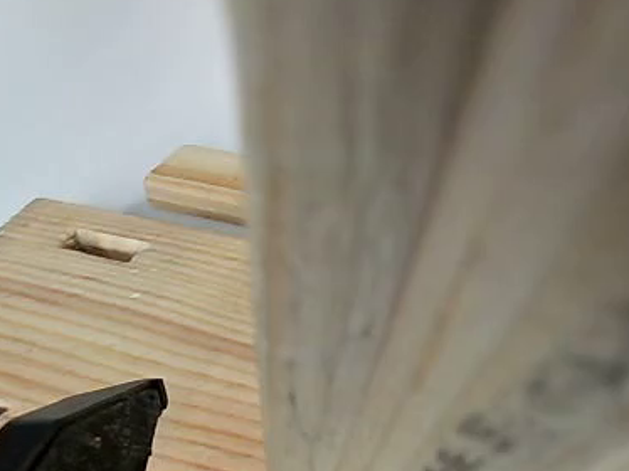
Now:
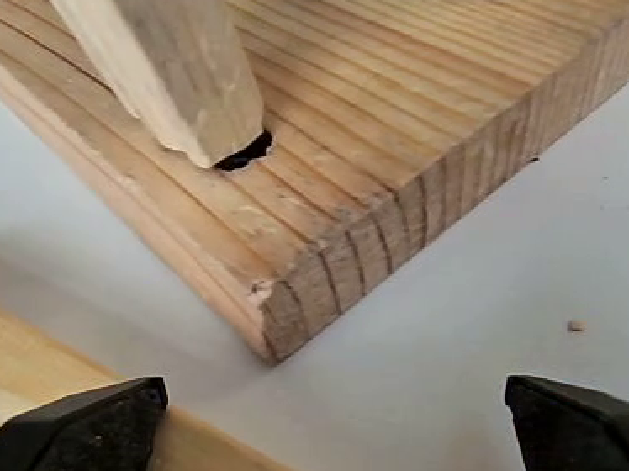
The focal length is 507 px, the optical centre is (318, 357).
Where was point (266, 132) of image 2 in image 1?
moved
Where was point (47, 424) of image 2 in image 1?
on the gripper
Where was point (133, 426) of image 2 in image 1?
on the gripper
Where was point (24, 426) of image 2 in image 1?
on the gripper
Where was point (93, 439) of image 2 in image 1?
on the gripper
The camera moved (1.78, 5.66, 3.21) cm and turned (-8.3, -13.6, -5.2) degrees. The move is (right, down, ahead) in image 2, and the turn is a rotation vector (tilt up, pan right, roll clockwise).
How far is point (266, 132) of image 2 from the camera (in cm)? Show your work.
Match in image 1: it moved, so can't triangulate
Depth by eye ≈ 12.6 cm
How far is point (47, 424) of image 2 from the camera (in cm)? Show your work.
Match in image 1: it moves with the camera, so can't triangulate
Depth by eye ≈ 6.9 cm
